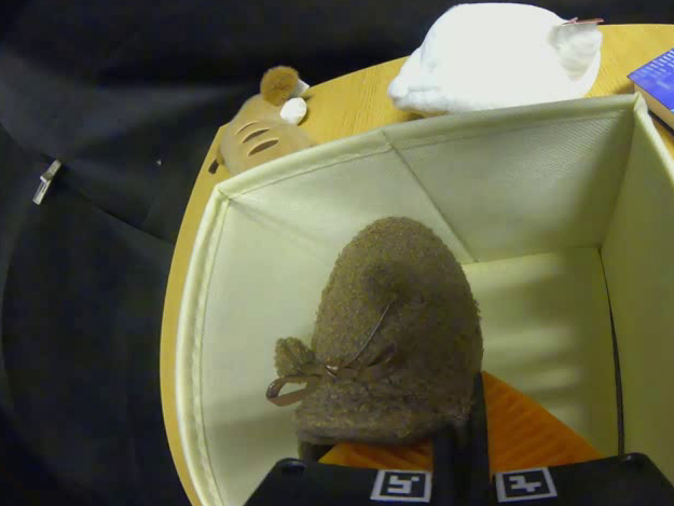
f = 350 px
How far off is the surface at (x=282, y=142) from whoever took this picture? (Unit: inches)
The depth is 15.4in.
Distance from the surface at (x=282, y=142) to the surface at (x=357, y=19)? (Unit: inches)
~10.0in
Can you tell me whether the surface at (x=250, y=326) or the surface at (x=577, y=120) is closer to the camera?
Going with the surface at (x=577, y=120).
How far is the surface at (x=250, y=326) to the surface at (x=513, y=287)? (Unit: inches)
approx 7.0in
If I'm looking through this camera, how far away is the surface at (x=596, y=381)? (Unit: inches)
6.5in, roughly.
What's the 3D distance the surface at (x=596, y=381) to the surface at (x=577, y=120)? (Unit: inches)
About 7.3in.
Compare the depth of the surface at (x=357, y=19) and the surface at (x=430, y=71); which is closer to the camera?
Closer: the surface at (x=430, y=71)
